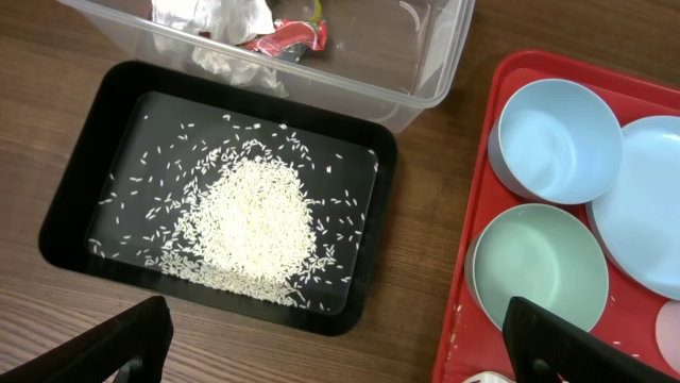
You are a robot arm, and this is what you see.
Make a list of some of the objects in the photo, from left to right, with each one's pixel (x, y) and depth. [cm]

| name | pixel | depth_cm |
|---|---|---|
| black baking tray | [66, 227] | 30.3 |
| black baking tray | [166, 137] | 33.7 |
| white plastic bag | [226, 21] | 32.5 |
| white rice pile | [250, 231] | 32.6 |
| red wrapper | [288, 34] | 34.5 |
| clear plastic bin | [384, 62] | 37.0 |
| red tray | [470, 345] | 32.2 |
| green bowl | [542, 254] | 33.8 |
| light blue bowl | [555, 140] | 36.1 |
| light blue plate | [636, 223] | 35.1 |

